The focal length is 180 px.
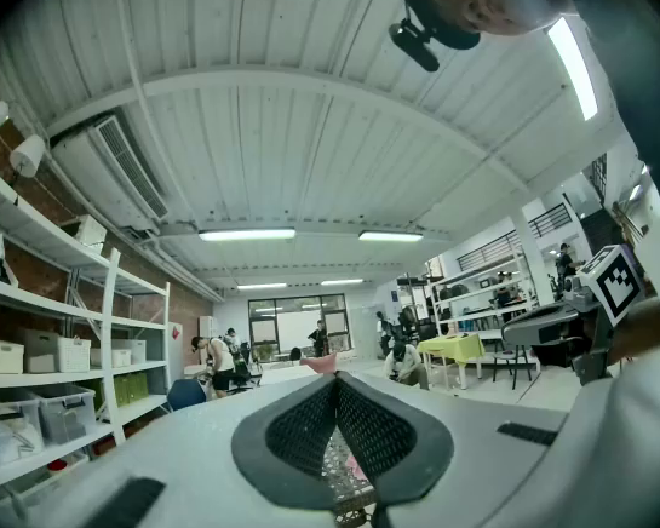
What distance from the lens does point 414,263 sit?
16.622 feet

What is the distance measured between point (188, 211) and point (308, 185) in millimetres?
1604

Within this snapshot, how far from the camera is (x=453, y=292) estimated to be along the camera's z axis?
10.775ft

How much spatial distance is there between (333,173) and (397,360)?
248.6cm

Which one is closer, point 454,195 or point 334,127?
point 334,127

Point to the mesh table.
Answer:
(333, 471)

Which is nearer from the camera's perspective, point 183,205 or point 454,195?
point 183,205

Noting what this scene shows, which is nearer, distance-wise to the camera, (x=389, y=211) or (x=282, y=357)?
(x=389, y=211)

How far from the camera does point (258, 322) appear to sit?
16.984 feet

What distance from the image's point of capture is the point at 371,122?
56.76 inches

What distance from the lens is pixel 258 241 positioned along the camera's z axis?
10.166ft

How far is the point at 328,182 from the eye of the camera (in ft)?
6.920

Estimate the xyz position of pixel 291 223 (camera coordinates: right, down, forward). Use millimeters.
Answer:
(-574, -610, 2683)

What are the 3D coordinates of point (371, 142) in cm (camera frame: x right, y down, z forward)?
(40.3, -121.8, 164.4)

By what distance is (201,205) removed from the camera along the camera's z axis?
2.025m

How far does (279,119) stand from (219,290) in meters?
5.133

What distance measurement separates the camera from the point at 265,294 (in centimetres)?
538.7

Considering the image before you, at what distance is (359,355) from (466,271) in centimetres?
409.0
